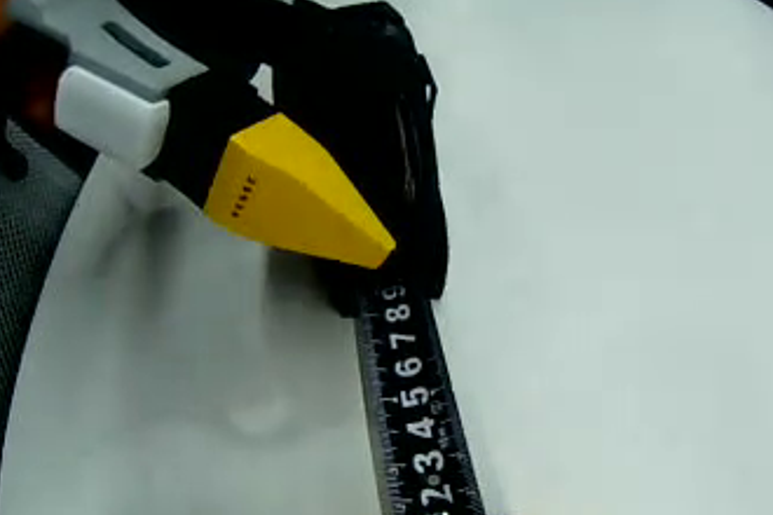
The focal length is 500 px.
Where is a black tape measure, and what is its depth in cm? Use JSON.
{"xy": [432, 499], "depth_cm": 11.6}
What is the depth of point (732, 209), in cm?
18.6
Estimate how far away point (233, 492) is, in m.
0.134
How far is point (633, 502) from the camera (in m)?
0.124
